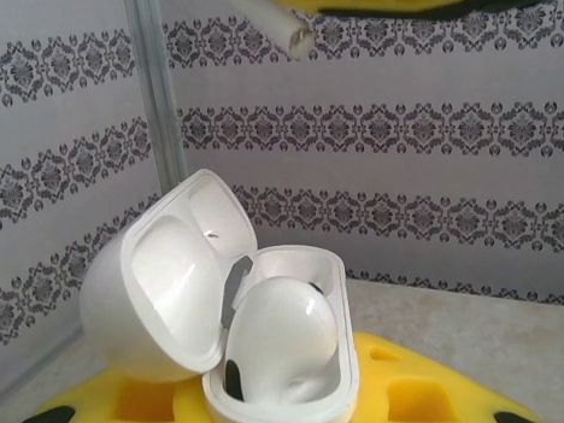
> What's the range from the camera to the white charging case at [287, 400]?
6.5 cm
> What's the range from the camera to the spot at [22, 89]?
56.0 cm
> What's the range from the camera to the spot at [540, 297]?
66.3 cm
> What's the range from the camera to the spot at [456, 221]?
66.7 cm
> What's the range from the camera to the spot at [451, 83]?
59.6 cm
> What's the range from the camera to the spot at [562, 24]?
52.3 cm
